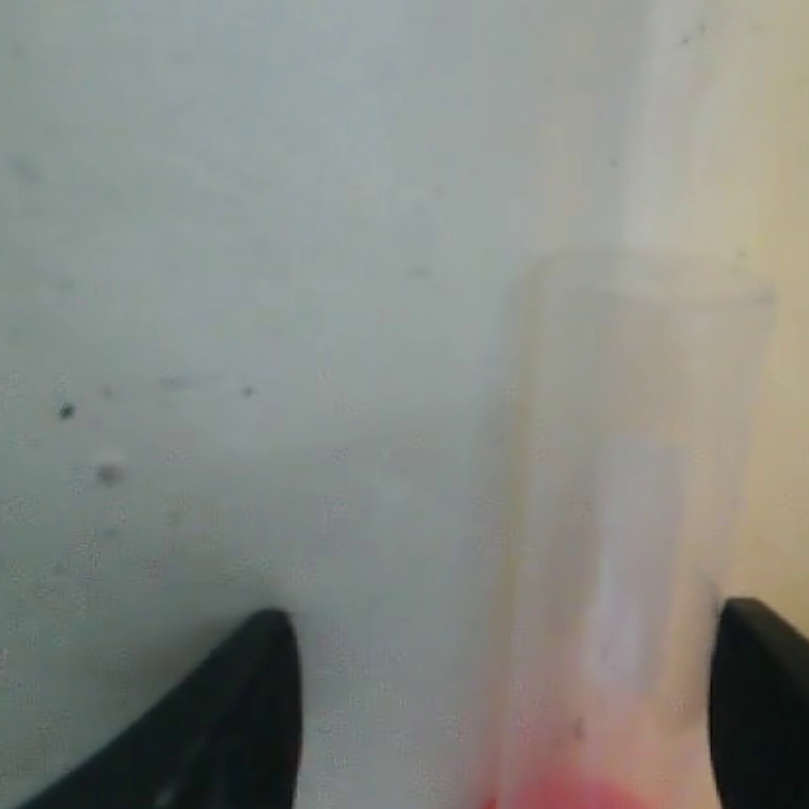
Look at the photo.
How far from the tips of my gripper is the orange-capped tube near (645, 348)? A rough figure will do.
The orange-capped tube near (645, 348) is 2 in away.
